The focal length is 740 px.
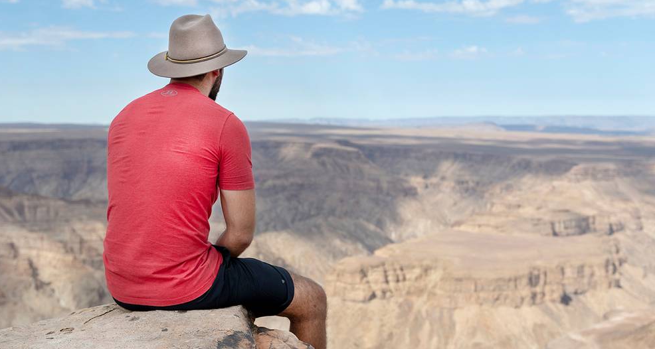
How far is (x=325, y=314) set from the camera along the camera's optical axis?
5375 millimetres

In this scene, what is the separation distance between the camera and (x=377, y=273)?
192 ft

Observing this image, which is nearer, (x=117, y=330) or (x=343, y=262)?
(x=117, y=330)

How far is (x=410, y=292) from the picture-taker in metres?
58.4

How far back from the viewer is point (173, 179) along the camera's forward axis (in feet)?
14.6

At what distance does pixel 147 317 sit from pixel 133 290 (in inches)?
7.9

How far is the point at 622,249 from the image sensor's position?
78994 millimetres

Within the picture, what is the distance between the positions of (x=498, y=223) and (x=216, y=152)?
72.1 m

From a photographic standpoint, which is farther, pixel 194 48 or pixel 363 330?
pixel 363 330

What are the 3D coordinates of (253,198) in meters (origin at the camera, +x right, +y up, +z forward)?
(-0.47, -0.15, 4.72)

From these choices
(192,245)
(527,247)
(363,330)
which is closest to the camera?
(192,245)

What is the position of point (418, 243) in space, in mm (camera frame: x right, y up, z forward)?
(8053, -6100, 66307)

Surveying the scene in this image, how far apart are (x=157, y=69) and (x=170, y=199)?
98cm

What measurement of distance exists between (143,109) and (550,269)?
57571 mm

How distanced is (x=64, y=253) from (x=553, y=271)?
39687 mm

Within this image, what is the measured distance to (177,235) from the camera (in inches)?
176

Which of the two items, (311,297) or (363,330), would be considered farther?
(363,330)

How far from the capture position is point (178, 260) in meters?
4.57

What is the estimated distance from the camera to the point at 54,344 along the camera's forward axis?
4.66 m

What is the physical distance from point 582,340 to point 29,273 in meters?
42.2

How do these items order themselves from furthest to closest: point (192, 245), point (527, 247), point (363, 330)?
point (527, 247)
point (363, 330)
point (192, 245)

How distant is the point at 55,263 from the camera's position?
197ft

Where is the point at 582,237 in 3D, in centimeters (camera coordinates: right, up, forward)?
(2377, -584, 6954)
